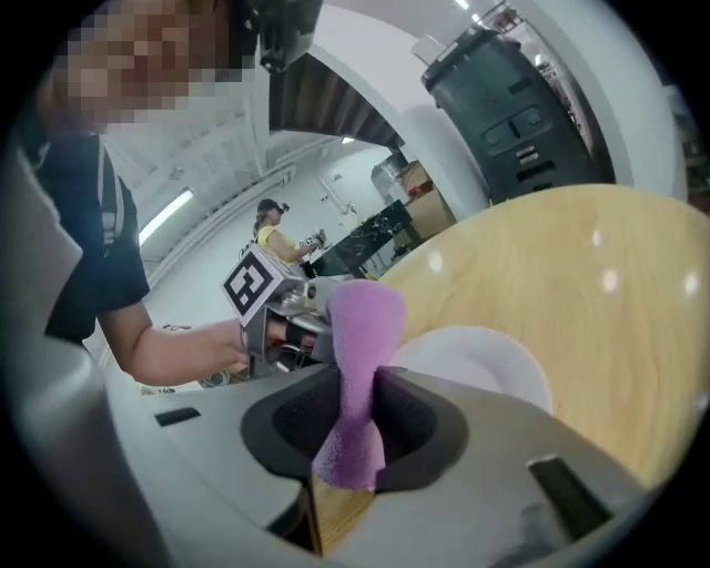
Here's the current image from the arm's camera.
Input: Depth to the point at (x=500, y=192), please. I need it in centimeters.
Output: It's roughly 65.7 centimeters from the lens.
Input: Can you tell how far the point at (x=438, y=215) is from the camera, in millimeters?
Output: About 887 millimeters from the camera.
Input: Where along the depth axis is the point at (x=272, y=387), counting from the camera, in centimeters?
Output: Maybe 6.6 centimeters.
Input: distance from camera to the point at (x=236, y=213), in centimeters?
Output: Looks like 238.0 centimeters.
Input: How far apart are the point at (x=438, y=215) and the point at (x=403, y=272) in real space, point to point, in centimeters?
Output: Somewhere around 74.1 centimeters.
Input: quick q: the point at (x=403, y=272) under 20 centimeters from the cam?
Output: no
